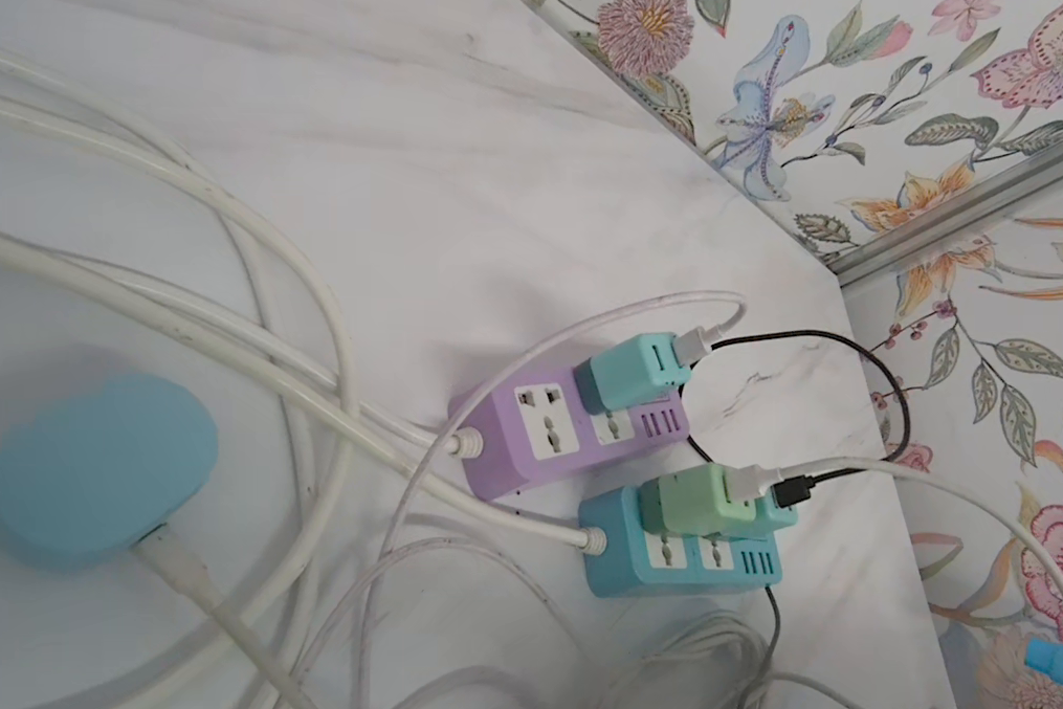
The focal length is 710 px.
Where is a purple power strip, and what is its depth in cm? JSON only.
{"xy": [546, 439], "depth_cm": 32.9}
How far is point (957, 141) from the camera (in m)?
0.778
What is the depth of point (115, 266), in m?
0.237
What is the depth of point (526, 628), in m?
0.319
